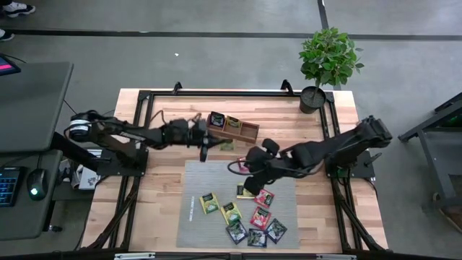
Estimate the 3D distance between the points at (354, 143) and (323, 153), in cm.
8.7
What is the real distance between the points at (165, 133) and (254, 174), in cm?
35.4
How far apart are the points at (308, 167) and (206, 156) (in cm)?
36.9
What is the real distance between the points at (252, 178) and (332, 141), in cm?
25.5
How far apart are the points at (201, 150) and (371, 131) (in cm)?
53.2
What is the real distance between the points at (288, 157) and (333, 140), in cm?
12.8
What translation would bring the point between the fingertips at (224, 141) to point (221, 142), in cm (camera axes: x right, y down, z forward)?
-1.1, 0.5, -0.7
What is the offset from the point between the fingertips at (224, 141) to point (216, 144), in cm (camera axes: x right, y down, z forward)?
-3.1, 1.1, -1.2
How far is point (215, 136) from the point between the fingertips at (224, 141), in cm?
4.0
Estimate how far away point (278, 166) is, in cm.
60.0
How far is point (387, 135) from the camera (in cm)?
65.3
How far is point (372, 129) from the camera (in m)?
0.618
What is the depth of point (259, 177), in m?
0.623
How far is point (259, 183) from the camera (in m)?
0.718
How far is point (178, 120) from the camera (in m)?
0.805
